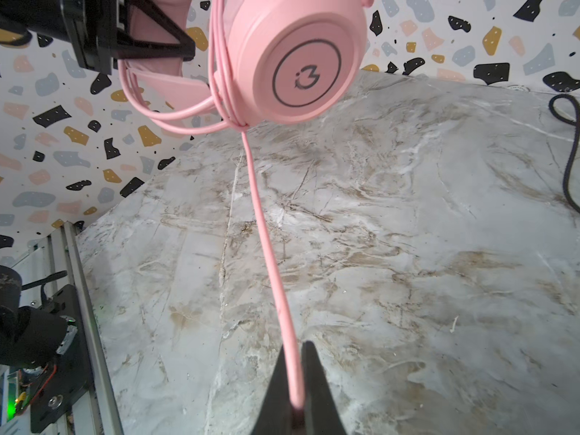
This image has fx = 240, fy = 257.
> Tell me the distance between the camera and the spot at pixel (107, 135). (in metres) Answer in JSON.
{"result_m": 0.562}
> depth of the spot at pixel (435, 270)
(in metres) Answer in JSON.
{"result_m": 0.270}
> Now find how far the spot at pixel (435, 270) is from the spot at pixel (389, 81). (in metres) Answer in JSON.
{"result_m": 0.419}
